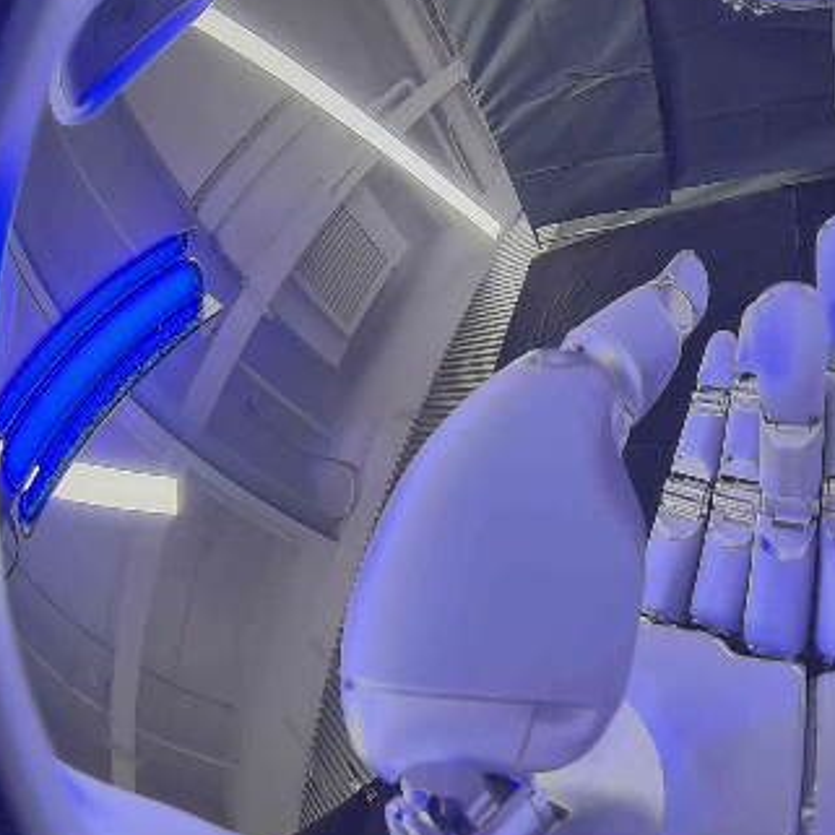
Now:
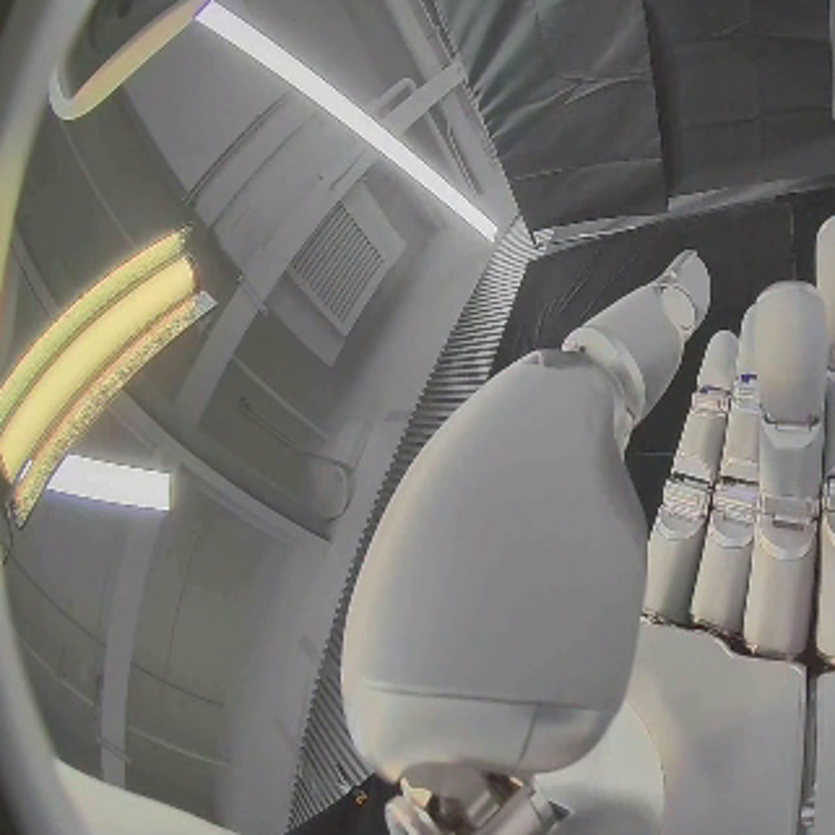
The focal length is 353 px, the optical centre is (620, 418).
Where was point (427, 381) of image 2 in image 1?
[432, 379]
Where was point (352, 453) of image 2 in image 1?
[359, 453]
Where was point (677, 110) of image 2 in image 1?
[679, 103]
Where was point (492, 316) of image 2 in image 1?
[496, 313]
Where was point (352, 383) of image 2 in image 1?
[357, 384]
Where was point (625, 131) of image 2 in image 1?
[627, 125]
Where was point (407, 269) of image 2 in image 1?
[410, 268]
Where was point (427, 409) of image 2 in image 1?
[433, 408]
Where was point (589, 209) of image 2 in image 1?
[591, 204]
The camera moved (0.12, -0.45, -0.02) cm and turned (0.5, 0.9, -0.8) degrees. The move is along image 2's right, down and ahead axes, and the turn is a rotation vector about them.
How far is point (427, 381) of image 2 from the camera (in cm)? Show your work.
Same point in image 1: (432, 379)
Lens distortion: too large to triangulate
Depth ≈ 148.4 cm
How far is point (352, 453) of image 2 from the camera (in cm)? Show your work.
Same point in image 1: (359, 453)
Lens distortion: too large to triangulate
Depth ≈ 132.9 cm
